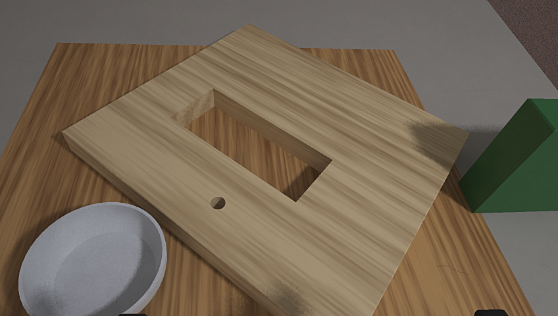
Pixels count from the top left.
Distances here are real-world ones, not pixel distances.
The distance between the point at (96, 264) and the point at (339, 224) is 0.121 m.
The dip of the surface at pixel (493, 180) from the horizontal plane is 90 degrees.
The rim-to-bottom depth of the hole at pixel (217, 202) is 0.008 m.
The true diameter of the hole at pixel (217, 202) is 0.008 m.
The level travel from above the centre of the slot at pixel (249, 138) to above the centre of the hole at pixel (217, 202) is 0.049 m.
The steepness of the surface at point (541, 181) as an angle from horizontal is 90 degrees.
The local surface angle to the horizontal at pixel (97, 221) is 67 degrees.
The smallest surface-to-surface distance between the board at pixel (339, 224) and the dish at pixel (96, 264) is 0.006 m.
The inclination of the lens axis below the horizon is 50 degrees.
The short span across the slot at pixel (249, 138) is 0.039 m.
